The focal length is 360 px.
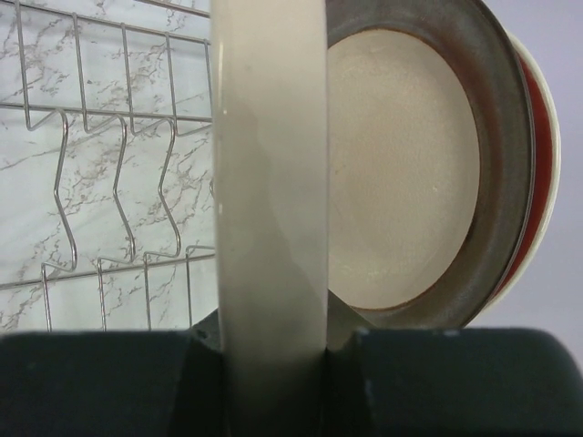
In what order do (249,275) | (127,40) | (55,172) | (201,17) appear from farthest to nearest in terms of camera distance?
(201,17)
(127,40)
(55,172)
(249,275)

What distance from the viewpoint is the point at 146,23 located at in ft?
0.908

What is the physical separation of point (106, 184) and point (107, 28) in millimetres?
116

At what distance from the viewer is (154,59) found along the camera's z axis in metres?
0.281

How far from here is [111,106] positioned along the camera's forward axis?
26.5 cm

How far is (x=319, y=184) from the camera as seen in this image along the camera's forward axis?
0.064m

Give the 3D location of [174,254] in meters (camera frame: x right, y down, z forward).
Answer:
(-0.095, 0.029, 0.293)

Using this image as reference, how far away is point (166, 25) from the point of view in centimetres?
28.5

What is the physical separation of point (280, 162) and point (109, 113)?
249mm

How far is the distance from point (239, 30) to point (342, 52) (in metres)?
0.135

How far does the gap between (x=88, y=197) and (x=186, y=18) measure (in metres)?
0.166

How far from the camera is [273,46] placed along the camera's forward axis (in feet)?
0.202

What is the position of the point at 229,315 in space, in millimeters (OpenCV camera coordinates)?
(-11, 17, 63)

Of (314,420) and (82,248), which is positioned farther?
(82,248)

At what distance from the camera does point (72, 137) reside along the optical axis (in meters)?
0.252

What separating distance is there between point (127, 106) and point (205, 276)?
0.150m

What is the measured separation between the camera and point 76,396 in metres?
0.034

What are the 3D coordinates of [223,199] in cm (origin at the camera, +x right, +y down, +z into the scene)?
(-1.2, -0.3, 6.2)

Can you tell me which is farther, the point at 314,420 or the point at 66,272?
the point at 66,272

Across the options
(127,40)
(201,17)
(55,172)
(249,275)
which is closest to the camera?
(249,275)

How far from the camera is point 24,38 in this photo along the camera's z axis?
9.27 inches

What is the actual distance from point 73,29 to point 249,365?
0.941 ft

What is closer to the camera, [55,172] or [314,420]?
[314,420]
